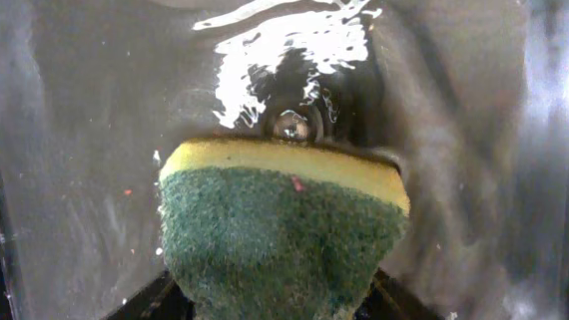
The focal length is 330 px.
Prompt: How far off is the spot at pixel (x=562, y=105) from the spot at pixel (x=58, y=113)? (in cm) Number only.
Response: 13.8

Prompt: What's the distance from my viewpoint to the spot at pixel (x=165, y=22)? (in cm) Number only.
Response: 8.6

Prompt: How far into the scene is the spot at pixel (x=58, y=113), counting from the camera? (in cm) Number only.
Response: 9.2

Prompt: 4 centimeters: is the spot at pixel (x=563, y=56) farther than that from the camera? Reply YES or NO.
Response: YES

